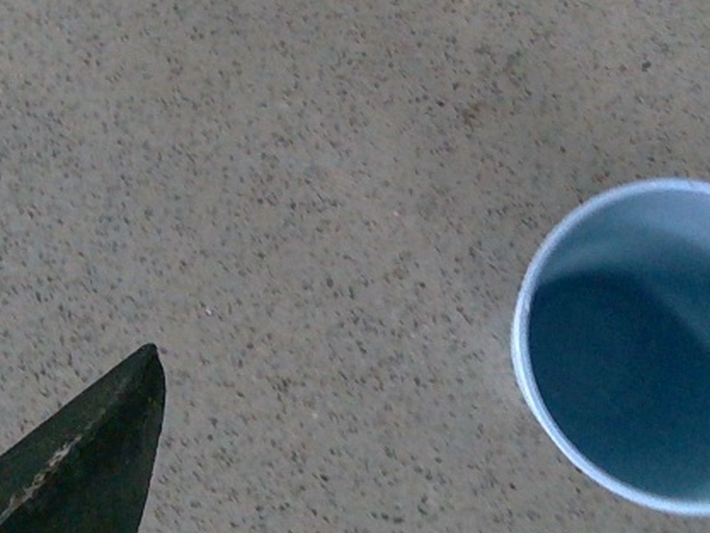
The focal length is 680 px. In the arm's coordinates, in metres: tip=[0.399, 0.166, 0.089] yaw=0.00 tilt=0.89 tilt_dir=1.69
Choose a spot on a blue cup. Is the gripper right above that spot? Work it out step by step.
Blue cup: at (610, 377)
Going straight down, the gripper lands at: (449, 435)
Offset right in the picture ≈ 0.060 m
Offset up in the picture ≈ 0.021 m
Picture right, in the arm's axes = (cos(yaw), sin(yaw)) = (cos(0.00), sin(0.00)) = (1.000, 0.000)
Picture up, in the arm's axes = (-sin(yaw), cos(yaw)) = (0.000, 1.000)
Move = offset right * picture right + offset up * picture up = 0.060 * (1.000, 0.000) + 0.021 * (0.000, 1.000) = (0.060, 0.021) m
Goal = tip + move = (0.399, 0.166) + (0.060, 0.021) = (0.459, 0.187) m
Length of the move = sqrt(0.060^2 + 0.021^2) = 0.064 m
Lined up (within 0.02 m)? 0.064 >= 0.02, so no
